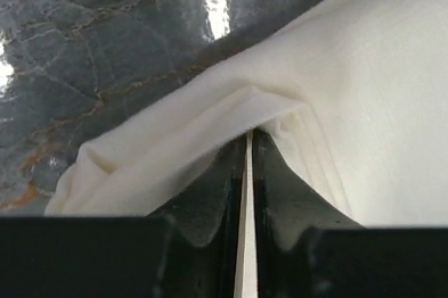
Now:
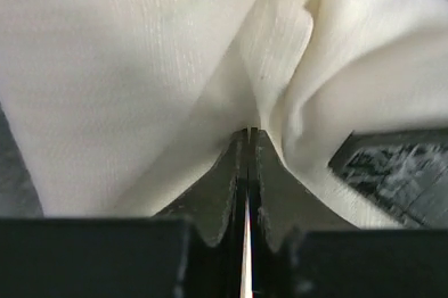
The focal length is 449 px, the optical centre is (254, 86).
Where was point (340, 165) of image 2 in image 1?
moved
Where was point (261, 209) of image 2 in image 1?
on the gripper
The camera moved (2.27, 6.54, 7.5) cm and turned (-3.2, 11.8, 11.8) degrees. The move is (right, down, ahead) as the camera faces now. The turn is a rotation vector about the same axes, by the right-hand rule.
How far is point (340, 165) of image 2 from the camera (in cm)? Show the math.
Same point in image 1: it moved, so can't triangulate
Depth ≈ 11.6 cm
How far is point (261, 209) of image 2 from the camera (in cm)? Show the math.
Same point in image 1: it moves with the camera, so can't triangulate
Depth ≈ 8.4 cm
